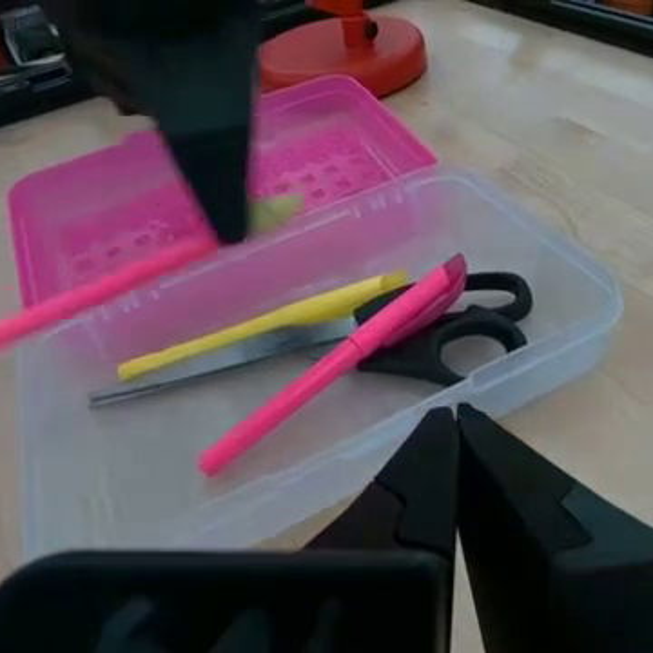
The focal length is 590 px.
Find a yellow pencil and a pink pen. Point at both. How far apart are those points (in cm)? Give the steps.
Yellow pencil: at (269, 321), depth ≈ 26.5 cm
Pink pen: at (340, 365), depth ≈ 23.3 cm
Difference across the image ≈ 3.9 cm
Depth difference = 26.5 - 23.3 = 3.2 cm
Distance = √(difference across the image² + depth difference²) = √(3.9² + 3.2²) = 5.0 cm
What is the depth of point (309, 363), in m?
0.253
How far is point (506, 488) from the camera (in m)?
0.072
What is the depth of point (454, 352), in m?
0.248
